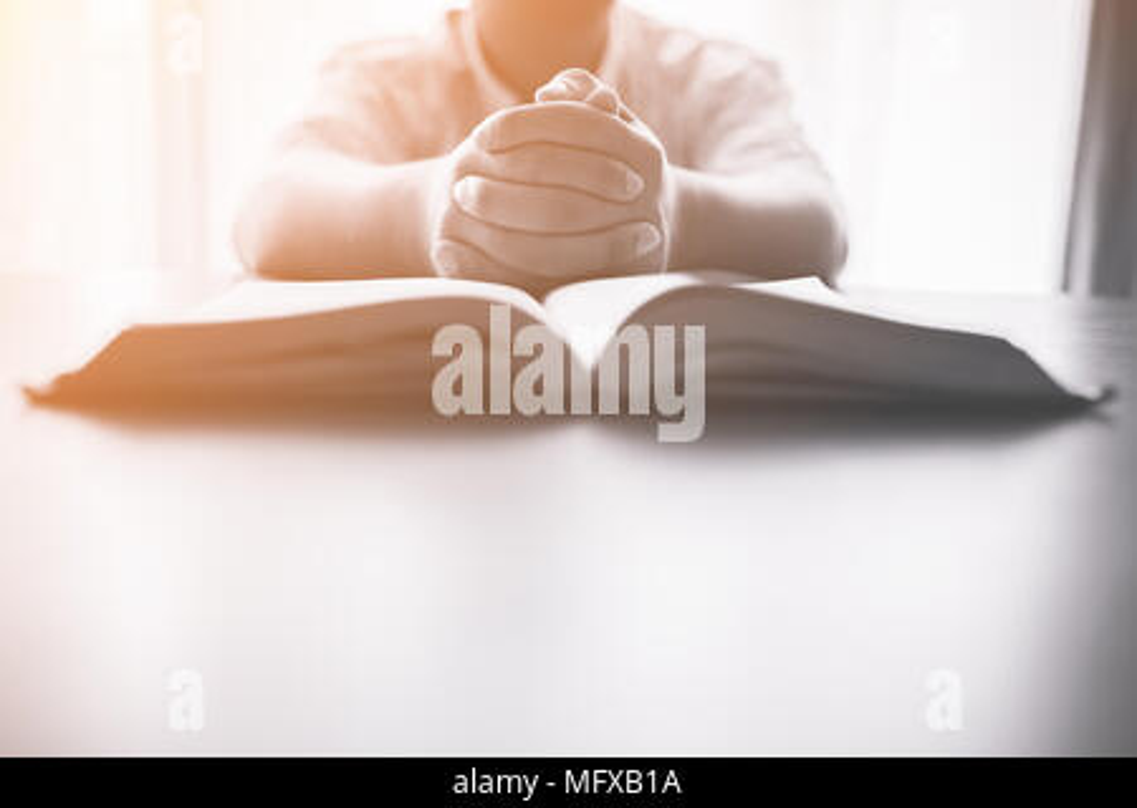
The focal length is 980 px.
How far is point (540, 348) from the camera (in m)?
0.329
